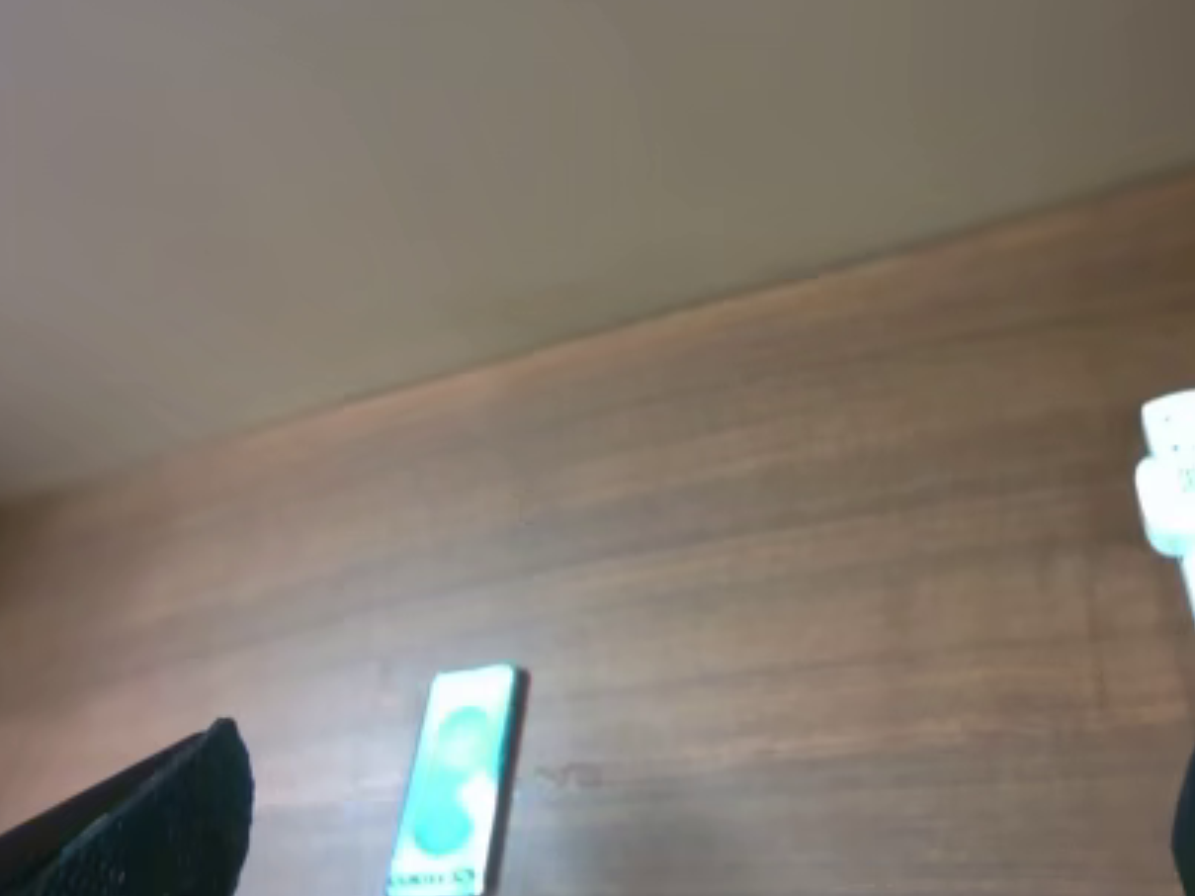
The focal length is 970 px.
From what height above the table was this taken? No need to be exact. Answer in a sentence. The camera is at 20 inches.
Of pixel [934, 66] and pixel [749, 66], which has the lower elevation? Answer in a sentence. It's pixel [934, 66].
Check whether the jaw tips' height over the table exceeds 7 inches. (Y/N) Y.
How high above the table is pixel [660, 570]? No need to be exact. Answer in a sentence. It's 0 inches up.
